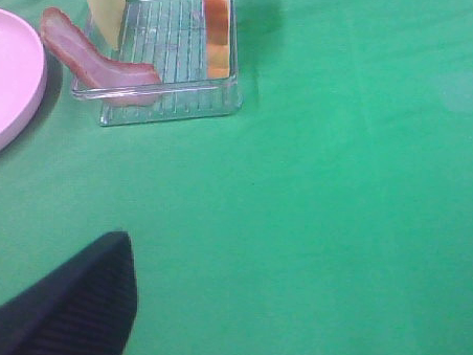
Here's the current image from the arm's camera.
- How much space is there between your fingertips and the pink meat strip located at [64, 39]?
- 0.364 m
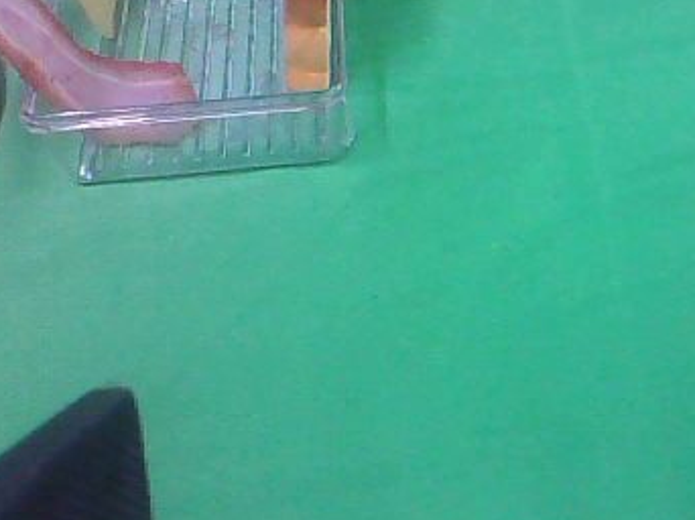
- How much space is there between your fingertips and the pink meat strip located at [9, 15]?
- 0.364 m
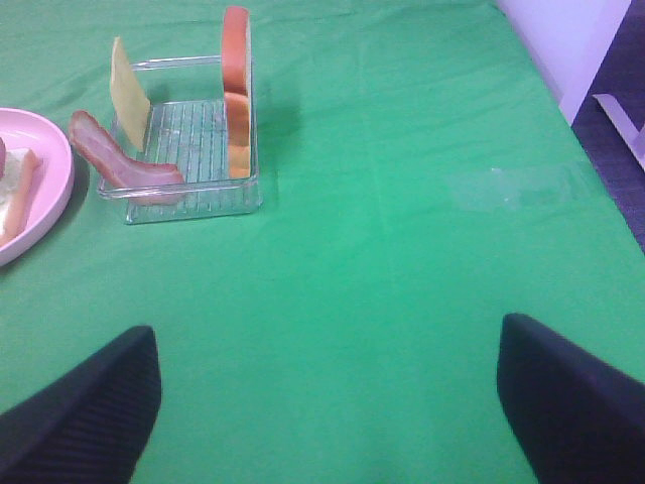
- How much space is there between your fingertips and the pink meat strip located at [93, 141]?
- 0.366 m
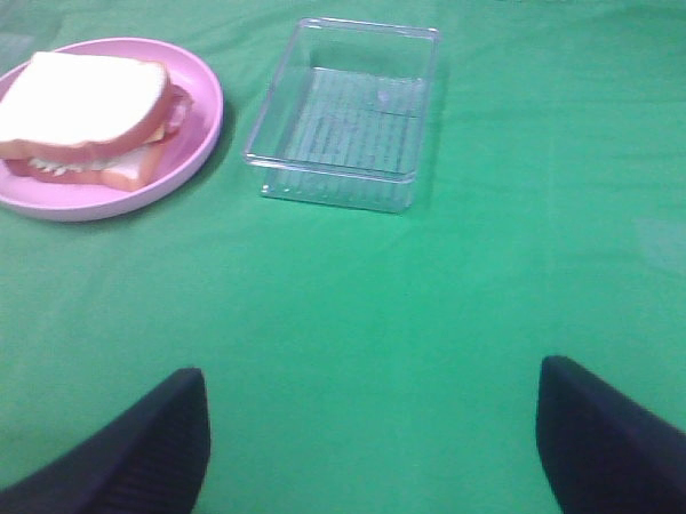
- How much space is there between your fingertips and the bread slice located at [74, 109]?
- 0.412 m
